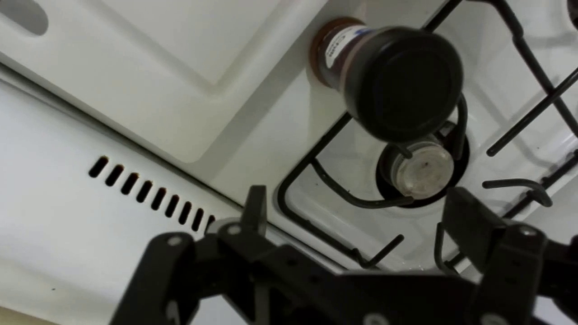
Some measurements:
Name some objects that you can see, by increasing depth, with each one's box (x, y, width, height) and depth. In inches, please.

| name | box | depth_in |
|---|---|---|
| spice jar | [309, 17, 154, 127] | 5.6 |
| white gas stove | [280, 1, 298, 270] | 12.3 |
| black metal stove grate | [277, 0, 301, 275] | 12.6 |
| gas burner | [376, 122, 94, 86] | 12.9 |

